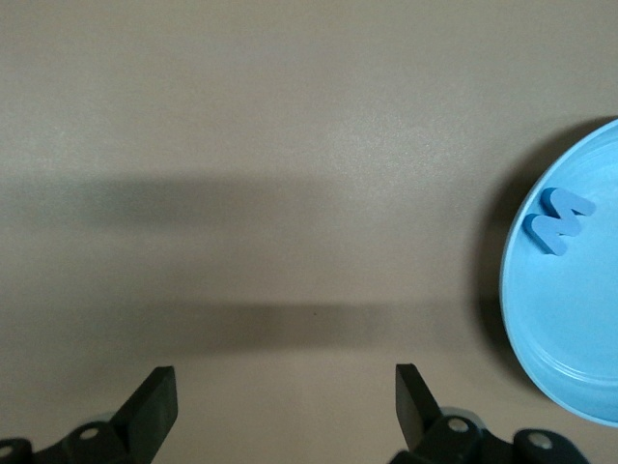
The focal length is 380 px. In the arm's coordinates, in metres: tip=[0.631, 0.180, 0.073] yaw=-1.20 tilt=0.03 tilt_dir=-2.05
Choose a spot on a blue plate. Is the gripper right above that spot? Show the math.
Blue plate: pixel (558, 279)
Spot straight below the gripper: (290, 310)
Offset right in the image ~ 0.173 m
Offset up in the image ~ 0.017 m
Image right, in the arm's axes = (cos(yaw), sin(yaw)) = (cos(-1.20), sin(-1.20)) = (0.362, -0.932)
Image up, in the arm's axes = (-sin(yaw), cos(yaw)) = (0.932, 0.362)
Move = offset right * image right + offset up * image up = 0.173 * (0.362, -0.932) + 0.017 * (0.932, 0.362) = (0.078, -0.155) m
Goal = tip + move = (0.631, 0.180) + (0.078, -0.155) = (0.709, 0.025) m
Distance to move = sqrt(0.078**2 + (-0.155)**2) = 0.174 m
Lined up (within 0.02 m)? 0.174 >= 0.02, so no
